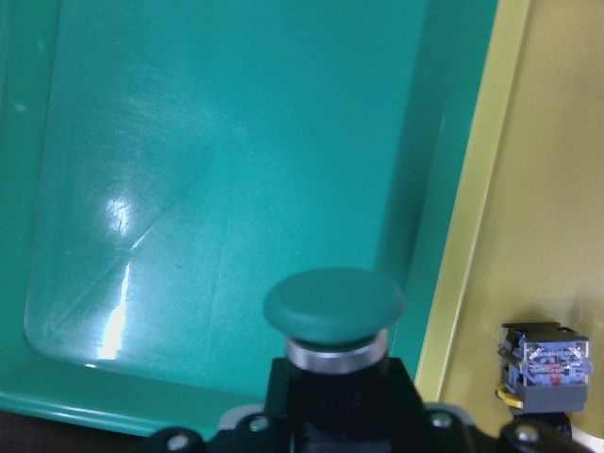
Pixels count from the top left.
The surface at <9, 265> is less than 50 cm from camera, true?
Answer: yep
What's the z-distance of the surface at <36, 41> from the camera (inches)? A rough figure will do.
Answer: about 9 in
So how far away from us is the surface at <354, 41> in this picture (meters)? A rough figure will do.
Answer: about 0.23 m
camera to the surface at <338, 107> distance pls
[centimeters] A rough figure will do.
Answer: about 23 cm
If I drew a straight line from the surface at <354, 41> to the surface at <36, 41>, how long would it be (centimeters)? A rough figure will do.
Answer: about 16 cm
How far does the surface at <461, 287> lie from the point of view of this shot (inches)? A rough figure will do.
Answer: about 9 in
